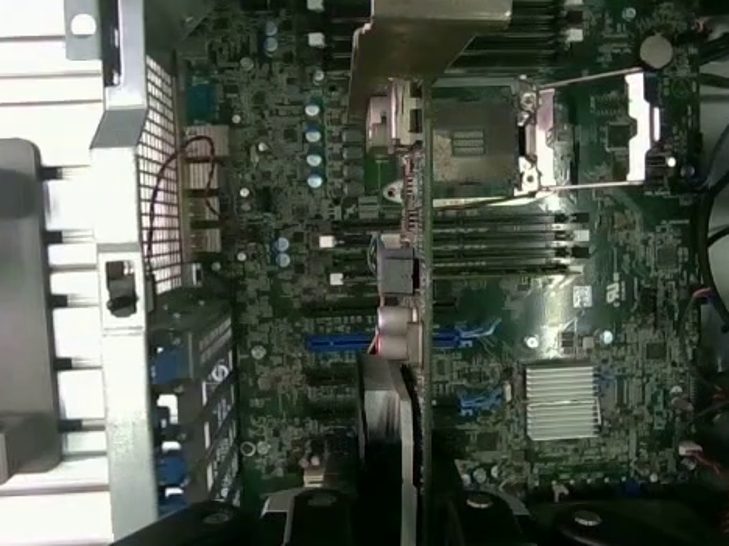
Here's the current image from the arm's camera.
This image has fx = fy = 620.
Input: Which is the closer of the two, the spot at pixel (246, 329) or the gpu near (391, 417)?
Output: The nearer one is the gpu near (391, 417).
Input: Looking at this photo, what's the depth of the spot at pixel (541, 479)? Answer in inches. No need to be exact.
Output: About 15 inches from the camera.
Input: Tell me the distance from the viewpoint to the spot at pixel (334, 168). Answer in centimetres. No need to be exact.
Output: I'd estimate 36 centimetres.
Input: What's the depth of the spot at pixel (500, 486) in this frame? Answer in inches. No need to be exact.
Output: Somewhere near 15 inches.
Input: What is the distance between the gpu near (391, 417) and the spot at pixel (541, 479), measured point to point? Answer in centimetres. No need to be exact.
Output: It's about 28 centimetres.
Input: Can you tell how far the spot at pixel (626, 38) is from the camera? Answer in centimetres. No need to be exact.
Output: Around 36 centimetres.
